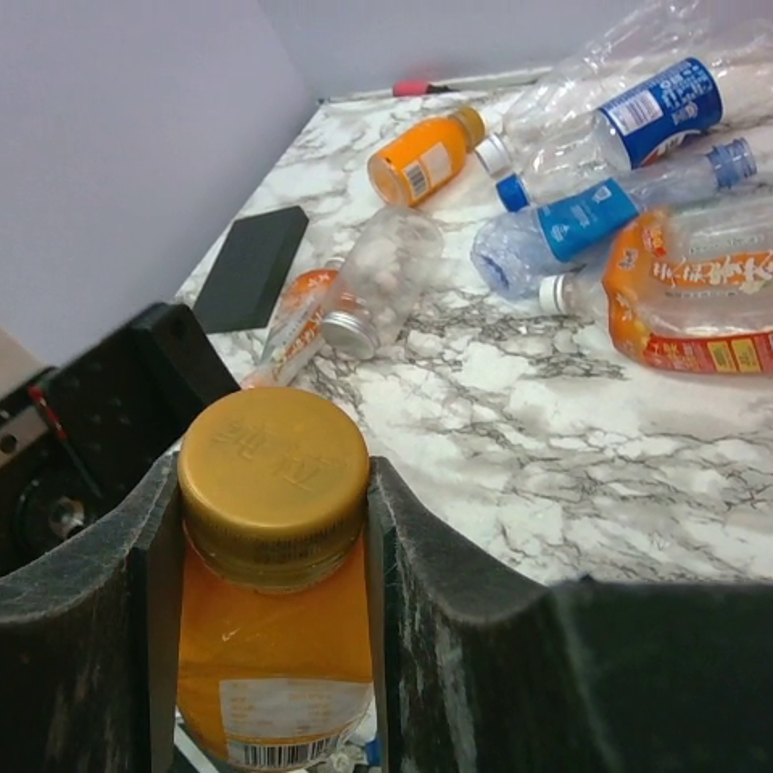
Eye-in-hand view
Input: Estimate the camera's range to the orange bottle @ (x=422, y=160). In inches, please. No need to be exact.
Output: Maybe 24 inches.
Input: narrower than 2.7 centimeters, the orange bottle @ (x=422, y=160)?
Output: No
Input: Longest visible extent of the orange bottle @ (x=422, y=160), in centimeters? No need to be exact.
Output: About 13 centimeters, I think.
